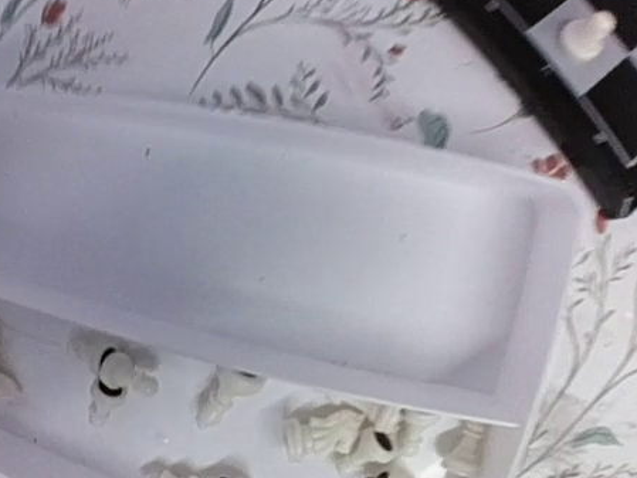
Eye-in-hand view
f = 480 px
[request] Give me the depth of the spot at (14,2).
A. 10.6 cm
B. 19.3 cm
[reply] B.
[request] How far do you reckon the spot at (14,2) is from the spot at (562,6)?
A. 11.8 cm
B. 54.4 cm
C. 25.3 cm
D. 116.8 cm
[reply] C.
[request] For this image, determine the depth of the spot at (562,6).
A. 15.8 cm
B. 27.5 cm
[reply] A.
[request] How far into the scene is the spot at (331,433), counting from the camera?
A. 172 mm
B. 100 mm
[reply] A.
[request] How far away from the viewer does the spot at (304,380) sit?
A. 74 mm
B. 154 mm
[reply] B.
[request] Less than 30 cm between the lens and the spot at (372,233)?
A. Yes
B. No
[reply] A.
